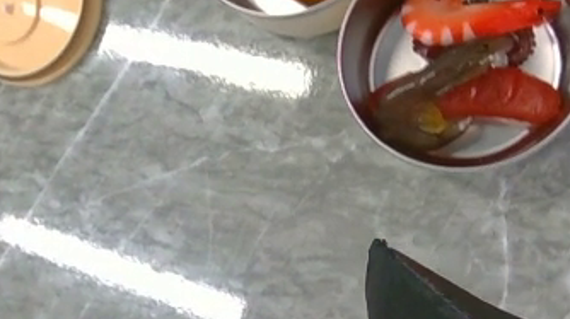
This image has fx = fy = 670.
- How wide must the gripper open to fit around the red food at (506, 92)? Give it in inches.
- 1.0 inches.
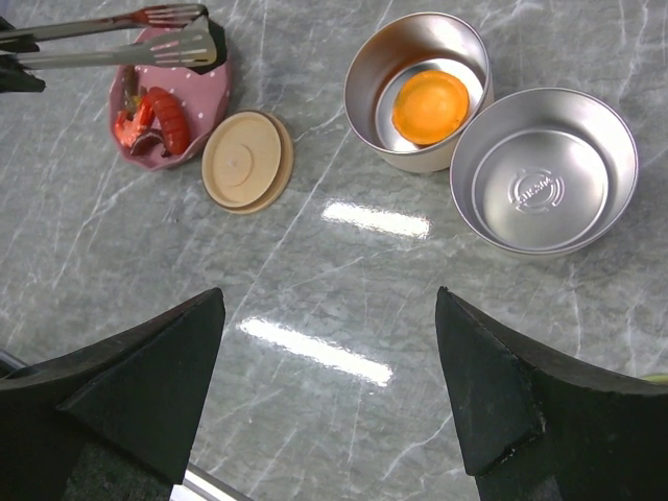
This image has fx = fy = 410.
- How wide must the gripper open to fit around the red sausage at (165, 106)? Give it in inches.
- 1.2 inches.
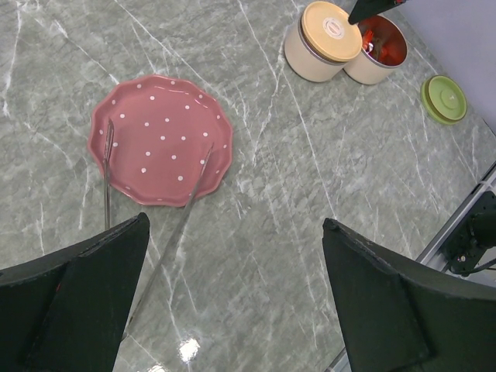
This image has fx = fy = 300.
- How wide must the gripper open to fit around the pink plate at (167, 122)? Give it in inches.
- 7.5 inches.
